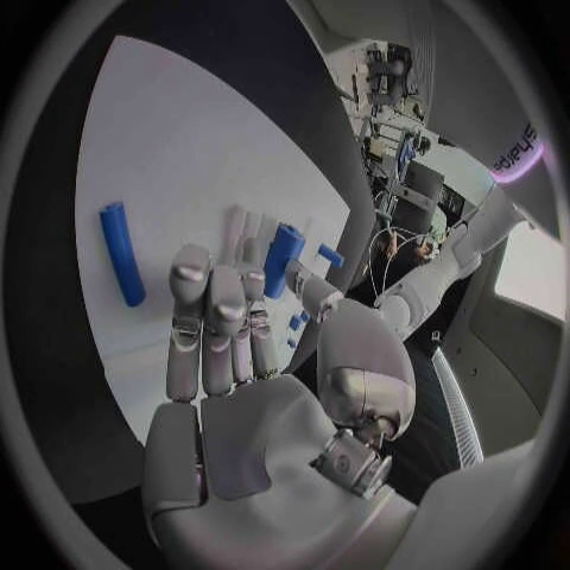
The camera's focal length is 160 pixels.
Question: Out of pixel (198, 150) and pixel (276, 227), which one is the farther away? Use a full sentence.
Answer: Comparing how far pixel (198, 150) and pixel (276, 227) are from the camera, the farther is pixel (276, 227).

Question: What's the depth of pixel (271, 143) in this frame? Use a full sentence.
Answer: In this image, the depth of pixel (271, 143) is roughly 0.124 m.

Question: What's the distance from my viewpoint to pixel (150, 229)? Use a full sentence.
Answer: Pixel (150, 229) is at a depth of 0.084 m.

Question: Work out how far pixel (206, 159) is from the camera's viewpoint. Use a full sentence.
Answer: From where the picture was taken, pixel (206, 159) is about 0.093 m away.

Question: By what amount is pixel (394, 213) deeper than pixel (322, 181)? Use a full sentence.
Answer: Measured from the camera, pixel (394, 213) sits behind pixel (322, 181) by 0.846 m.

